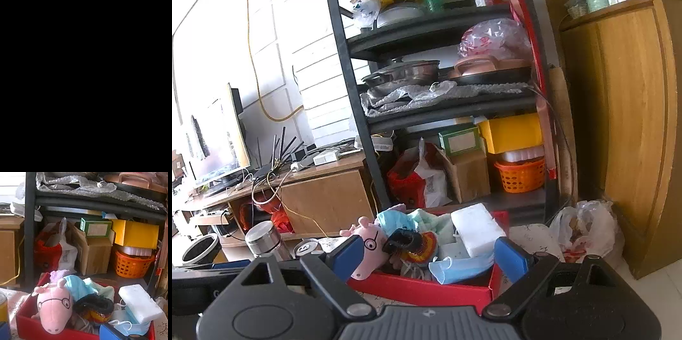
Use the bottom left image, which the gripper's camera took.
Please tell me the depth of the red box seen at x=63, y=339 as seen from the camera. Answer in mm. 334 mm
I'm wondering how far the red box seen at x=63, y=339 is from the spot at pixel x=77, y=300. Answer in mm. 82 mm
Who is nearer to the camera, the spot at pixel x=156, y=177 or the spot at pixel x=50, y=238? the spot at pixel x=156, y=177
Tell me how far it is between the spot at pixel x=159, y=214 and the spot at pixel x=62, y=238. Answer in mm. 416 mm
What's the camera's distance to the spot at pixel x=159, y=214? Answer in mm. 685 mm
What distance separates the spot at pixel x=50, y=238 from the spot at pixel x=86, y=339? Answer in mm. 561 mm
